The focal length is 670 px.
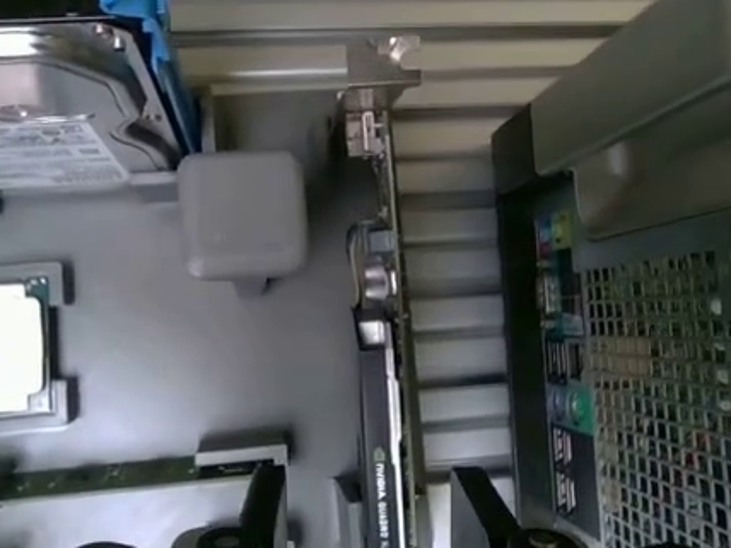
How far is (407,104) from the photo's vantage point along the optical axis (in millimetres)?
309

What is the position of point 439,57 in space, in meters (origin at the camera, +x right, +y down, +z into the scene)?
(0.035, -0.102, 0.314)

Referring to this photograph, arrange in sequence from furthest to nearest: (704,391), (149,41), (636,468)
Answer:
(636,468), (704,391), (149,41)

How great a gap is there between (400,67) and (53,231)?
0.588 feet

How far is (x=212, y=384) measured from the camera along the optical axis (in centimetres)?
28.1

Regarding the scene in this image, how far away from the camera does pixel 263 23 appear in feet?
0.993

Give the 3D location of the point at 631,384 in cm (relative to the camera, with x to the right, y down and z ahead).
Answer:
(8.5, 3.6, 22.5)

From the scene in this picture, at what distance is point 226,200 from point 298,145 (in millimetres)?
152

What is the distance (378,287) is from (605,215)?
3.52 inches

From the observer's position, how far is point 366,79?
169mm

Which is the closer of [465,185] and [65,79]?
[65,79]

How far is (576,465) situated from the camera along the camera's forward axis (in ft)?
0.871

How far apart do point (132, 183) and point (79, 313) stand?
0.063 meters

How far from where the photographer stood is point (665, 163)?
0.721 ft

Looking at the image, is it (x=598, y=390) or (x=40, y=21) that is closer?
(x=40, y=21)

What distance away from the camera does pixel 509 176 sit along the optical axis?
0.922 ft

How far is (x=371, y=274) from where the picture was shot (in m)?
0.217

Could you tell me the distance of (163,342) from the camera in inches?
10.99

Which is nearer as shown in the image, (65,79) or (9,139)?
(65,79)

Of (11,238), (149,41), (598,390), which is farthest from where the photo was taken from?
(11,238)

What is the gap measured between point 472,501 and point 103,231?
0.685 ft

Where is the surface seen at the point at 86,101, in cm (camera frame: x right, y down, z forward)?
(-7.4, -4.6, 17.2)

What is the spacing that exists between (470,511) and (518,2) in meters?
0.269
